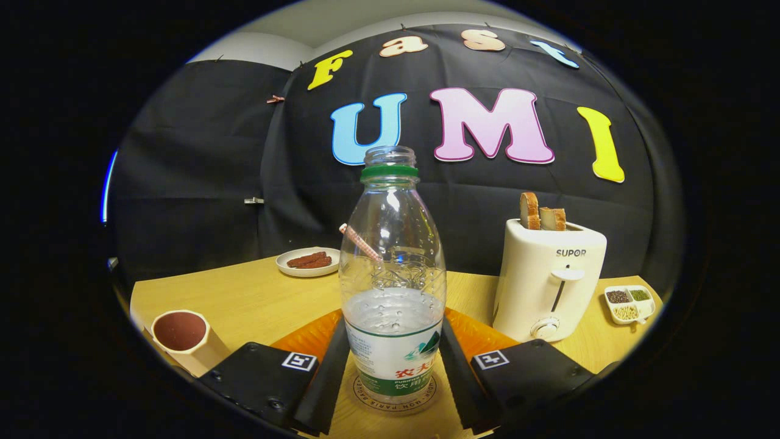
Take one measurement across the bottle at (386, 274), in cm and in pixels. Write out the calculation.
True size ≈ 5.7 cm
Endpoints: (339, 279), (445, 270)
Size in the image = √((445 - 339)² + (279 - 270)²) = 106 px
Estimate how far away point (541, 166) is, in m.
0.397
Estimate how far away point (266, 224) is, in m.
0.922
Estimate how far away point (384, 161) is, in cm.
10.0
